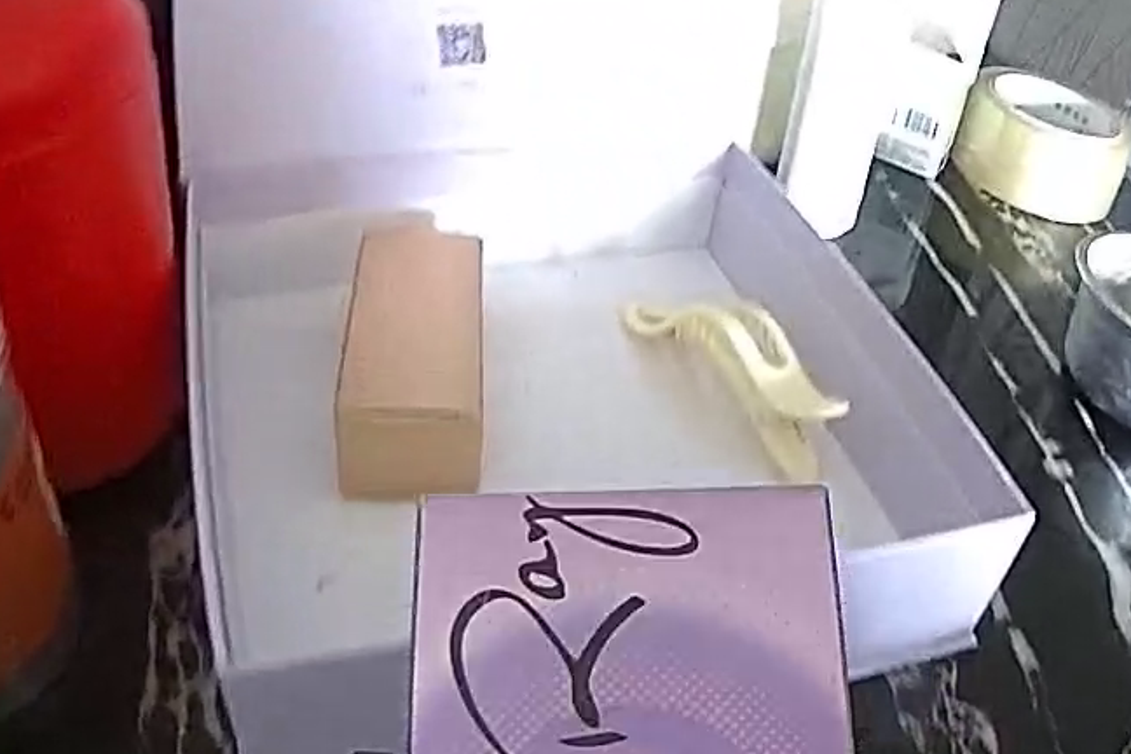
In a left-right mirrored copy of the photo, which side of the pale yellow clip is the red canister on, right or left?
right

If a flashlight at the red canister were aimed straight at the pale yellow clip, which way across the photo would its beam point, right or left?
right

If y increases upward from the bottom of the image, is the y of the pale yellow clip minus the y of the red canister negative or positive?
negative

